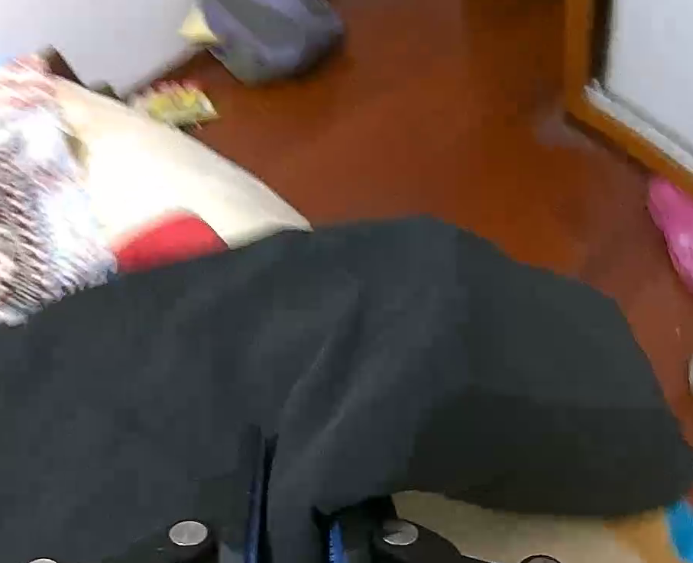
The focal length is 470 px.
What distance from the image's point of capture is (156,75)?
1279mm

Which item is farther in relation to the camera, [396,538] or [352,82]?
[352,82]

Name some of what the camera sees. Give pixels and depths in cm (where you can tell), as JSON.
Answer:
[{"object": "reddish wooden floor", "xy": [412, 127], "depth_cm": 99.0}, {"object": "jacket", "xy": [221, 372]}, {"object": "pink slipper", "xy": [691, 246]}, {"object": "grey-purple backpack", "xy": [267, 13], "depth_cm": 106.0}]

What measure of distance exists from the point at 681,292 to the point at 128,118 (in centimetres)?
87.1

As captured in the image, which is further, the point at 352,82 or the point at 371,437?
the point at 352,82

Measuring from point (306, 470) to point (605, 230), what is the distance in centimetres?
84.5

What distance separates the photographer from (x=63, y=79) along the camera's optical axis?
1.715ft

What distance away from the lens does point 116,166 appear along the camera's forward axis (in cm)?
37.1

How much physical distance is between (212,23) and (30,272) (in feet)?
3.547

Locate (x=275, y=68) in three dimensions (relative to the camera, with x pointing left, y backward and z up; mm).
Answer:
(167, -1109, 553)

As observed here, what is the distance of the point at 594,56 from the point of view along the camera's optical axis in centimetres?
72.2

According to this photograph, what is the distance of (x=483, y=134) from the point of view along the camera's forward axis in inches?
37.05

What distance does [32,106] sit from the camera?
1.419 feet

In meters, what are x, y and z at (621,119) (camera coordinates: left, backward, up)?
(-0.532, -0.748, 0.317)

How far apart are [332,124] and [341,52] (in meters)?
0.327

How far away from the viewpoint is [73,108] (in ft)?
1.421

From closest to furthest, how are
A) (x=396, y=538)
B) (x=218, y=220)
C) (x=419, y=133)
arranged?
(x=396, y=538), (x=218, y=220), (x=419, y=133)

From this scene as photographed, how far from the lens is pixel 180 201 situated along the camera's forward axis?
356 millimetres
